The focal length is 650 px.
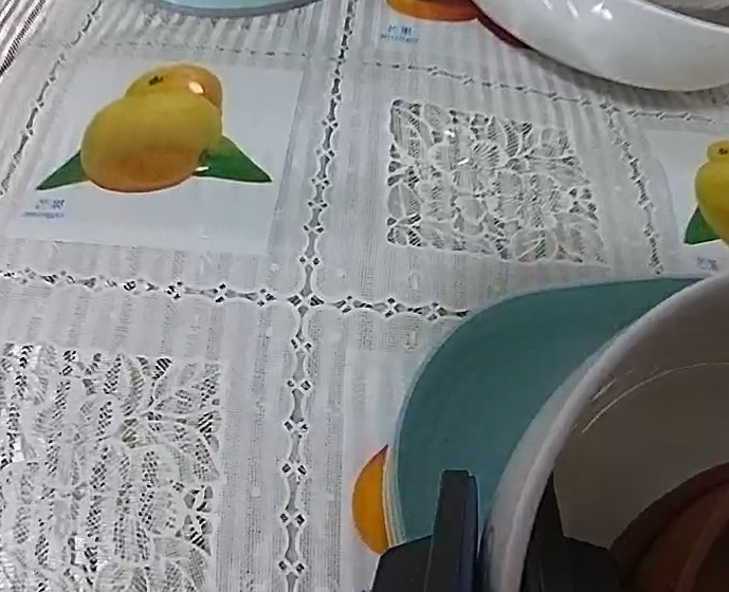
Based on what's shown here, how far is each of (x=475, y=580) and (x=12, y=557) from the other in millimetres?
141

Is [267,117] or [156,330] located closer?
[156,330]

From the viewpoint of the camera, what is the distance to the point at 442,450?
0.142 m

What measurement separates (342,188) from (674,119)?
0.536 feet

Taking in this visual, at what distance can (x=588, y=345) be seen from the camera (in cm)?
15.5

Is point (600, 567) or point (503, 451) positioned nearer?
point (600, 567)

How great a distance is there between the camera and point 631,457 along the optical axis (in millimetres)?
125

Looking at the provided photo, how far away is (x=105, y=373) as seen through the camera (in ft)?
0.614

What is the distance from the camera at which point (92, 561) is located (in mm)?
160

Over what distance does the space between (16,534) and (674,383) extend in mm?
179

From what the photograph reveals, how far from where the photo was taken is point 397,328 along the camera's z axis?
0.204 meters

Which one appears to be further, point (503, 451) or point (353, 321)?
point (353, 321)

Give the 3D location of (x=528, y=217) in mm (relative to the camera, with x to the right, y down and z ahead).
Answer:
(59, -29, 230)

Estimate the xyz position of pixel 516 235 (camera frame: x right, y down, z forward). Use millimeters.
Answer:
(54, -22, 226)

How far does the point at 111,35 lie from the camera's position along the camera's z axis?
262 mm

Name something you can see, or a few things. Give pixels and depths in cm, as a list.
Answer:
- table [164,310]: 19.9 cm
- teal plate [483,372]: 15.0 cm

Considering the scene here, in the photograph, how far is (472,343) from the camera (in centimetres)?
15.2

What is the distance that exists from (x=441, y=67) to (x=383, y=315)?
126 mm
